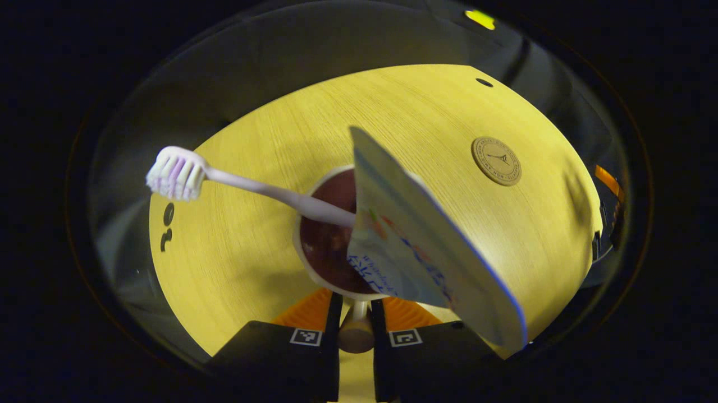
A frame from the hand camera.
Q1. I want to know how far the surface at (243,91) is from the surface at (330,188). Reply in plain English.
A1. approx 11.7 in

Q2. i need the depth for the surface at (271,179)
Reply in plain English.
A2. It's roughly 8.1 in from the lens.

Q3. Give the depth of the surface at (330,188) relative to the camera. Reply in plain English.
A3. About 3.8 in.

